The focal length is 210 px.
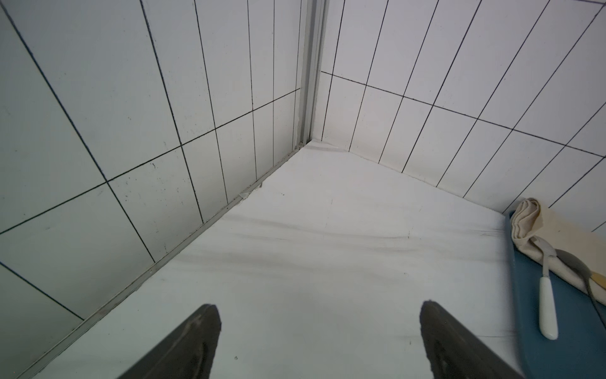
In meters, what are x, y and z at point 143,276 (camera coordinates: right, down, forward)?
(-0.221, 0.108, 0.281)

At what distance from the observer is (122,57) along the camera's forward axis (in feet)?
0.620

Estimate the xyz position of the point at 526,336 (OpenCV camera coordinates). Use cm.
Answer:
(25.7, 16.5, 25.1)

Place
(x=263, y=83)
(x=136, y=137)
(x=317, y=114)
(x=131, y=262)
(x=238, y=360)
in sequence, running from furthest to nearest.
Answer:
1. (x=317, y=114)
2. (x=263, y=83)
3. (x=131, y=262)
4. (x=136, y=137)
5. (x=238, y=360)

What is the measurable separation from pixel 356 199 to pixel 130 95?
33.5cm

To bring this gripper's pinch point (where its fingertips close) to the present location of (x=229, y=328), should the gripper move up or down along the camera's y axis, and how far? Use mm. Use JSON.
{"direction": "down", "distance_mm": 83}

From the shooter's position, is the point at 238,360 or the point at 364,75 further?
the point at 364,75

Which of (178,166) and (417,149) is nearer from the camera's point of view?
(178,166)

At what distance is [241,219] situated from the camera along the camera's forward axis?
32.1 centimetres

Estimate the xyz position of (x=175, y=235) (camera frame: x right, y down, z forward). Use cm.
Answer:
(-19.5, 6.3, 30.8)

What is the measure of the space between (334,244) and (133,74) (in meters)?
0.291

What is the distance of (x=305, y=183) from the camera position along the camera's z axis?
15.90 inches

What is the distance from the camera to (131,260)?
0.262 meters

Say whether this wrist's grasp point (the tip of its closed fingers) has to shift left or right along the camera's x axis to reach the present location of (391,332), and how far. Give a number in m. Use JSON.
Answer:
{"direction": "right", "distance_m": 0.091}

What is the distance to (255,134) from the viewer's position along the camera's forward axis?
392mm

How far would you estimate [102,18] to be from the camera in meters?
0.170

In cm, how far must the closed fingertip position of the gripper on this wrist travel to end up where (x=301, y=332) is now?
15.7

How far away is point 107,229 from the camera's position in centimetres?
22.6

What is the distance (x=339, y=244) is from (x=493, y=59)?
14.64 inches

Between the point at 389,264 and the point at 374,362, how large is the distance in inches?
4.59

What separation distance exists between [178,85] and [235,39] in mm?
105

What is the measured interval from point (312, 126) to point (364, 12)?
0.769ft

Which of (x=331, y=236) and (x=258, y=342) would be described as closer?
(x=258, y=342)

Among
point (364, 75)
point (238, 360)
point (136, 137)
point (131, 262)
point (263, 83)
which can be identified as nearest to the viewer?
point (238, 360)

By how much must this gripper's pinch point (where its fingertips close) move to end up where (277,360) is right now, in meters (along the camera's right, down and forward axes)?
(-0.031, 0.104, 0.108)

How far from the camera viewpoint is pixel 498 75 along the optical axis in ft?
1.145

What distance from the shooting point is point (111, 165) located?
20.9 cm
